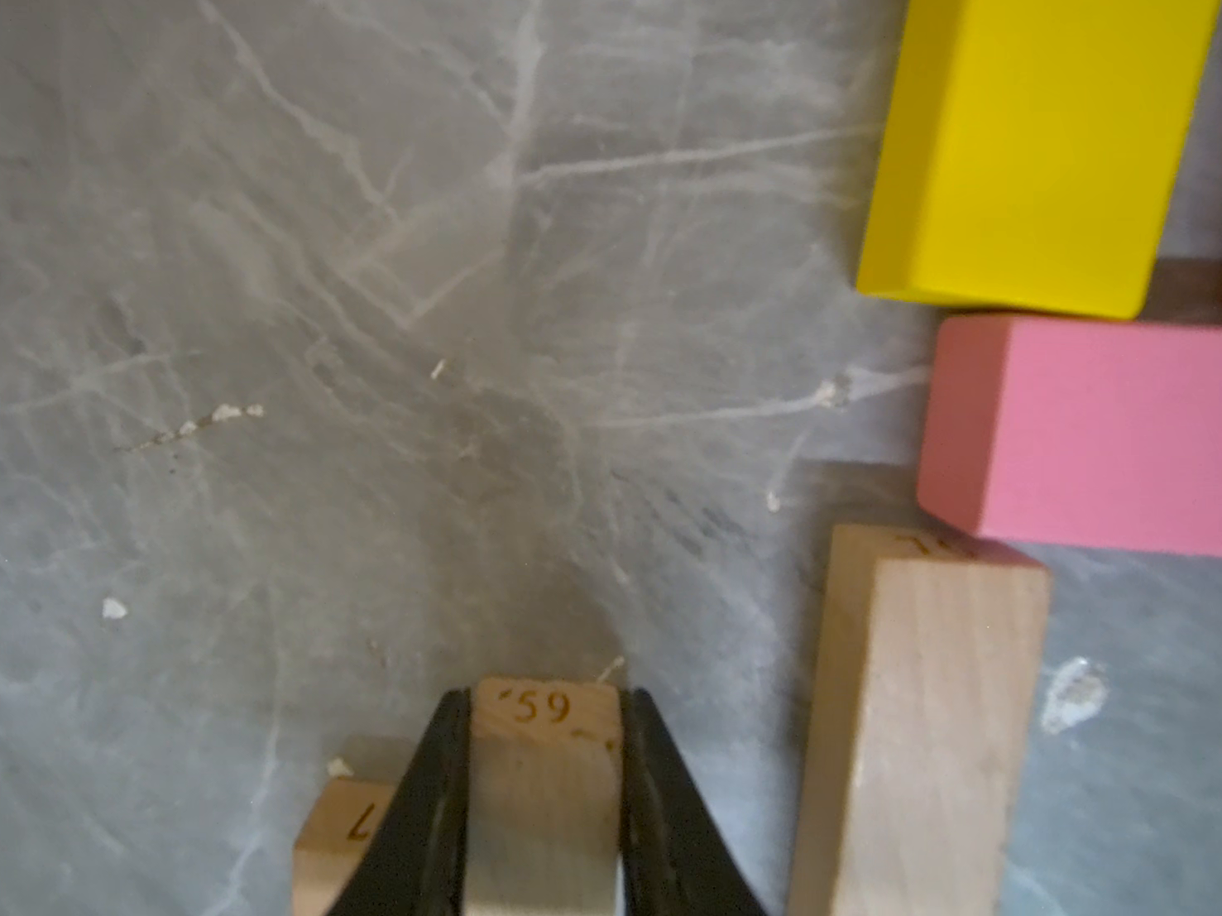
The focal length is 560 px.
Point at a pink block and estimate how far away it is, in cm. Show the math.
Pixel: (1106, 434)
Edges: (1119, 548), (1134, 324)
Apparent size = sqrt((1134 - 1119)**2 + (548 - 324)**2) = 225 px
True size ~ 2.8 cm
Depth = focal length * true size / apparent size = 560 * 2.8 / 225 = 7.0 cm
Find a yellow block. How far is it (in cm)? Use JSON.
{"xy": [1056, 24], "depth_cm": 6.8}
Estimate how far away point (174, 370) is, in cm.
9.6
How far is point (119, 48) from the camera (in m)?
0.089
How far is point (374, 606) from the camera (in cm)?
9.9
